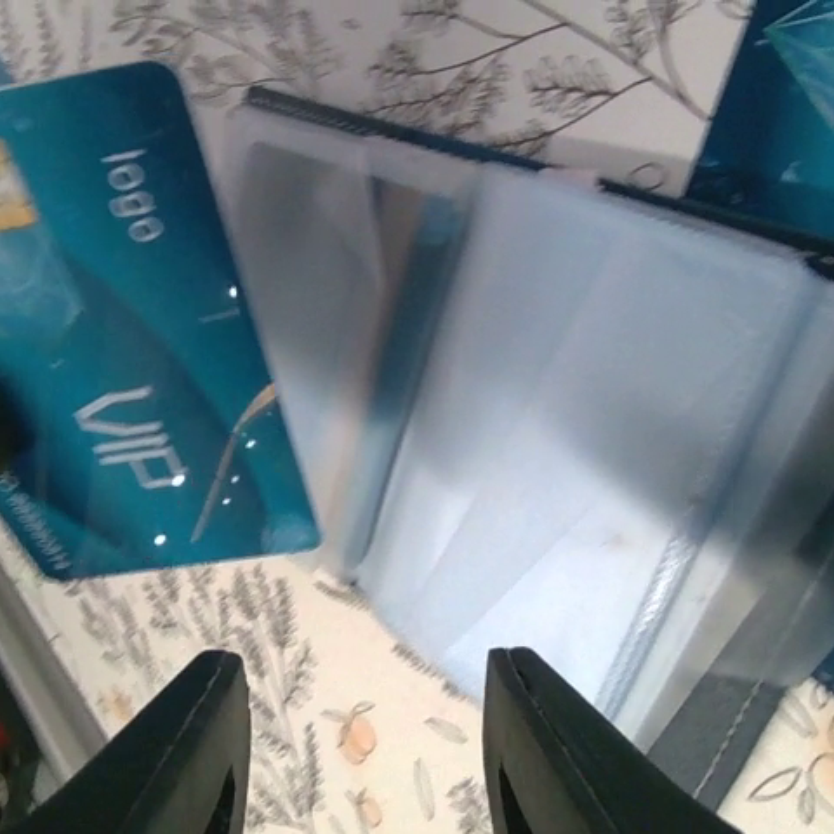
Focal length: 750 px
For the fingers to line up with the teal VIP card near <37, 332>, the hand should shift 4.7 centimeters to the left.
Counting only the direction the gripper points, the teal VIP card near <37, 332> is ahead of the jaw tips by 2.5 centimeters.
